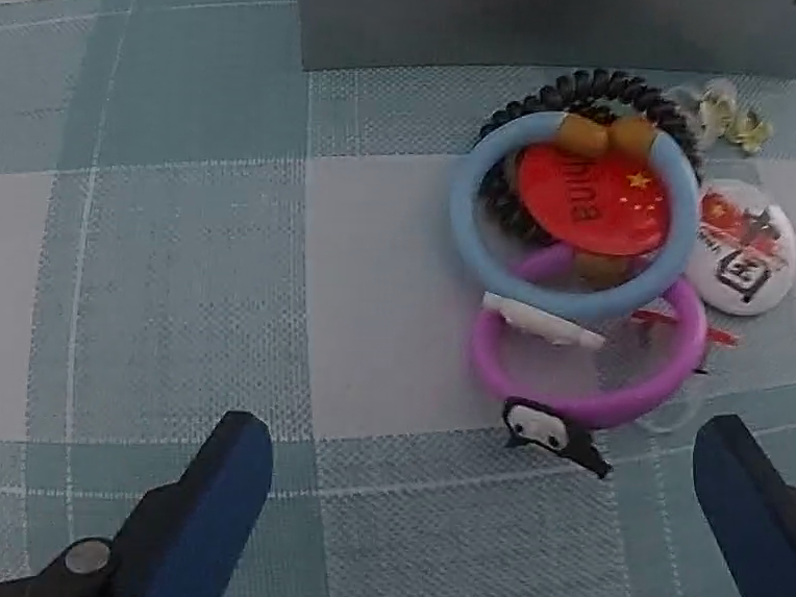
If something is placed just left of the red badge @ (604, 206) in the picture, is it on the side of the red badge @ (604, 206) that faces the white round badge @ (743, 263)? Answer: no
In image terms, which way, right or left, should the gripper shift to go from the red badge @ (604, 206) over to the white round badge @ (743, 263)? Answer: right
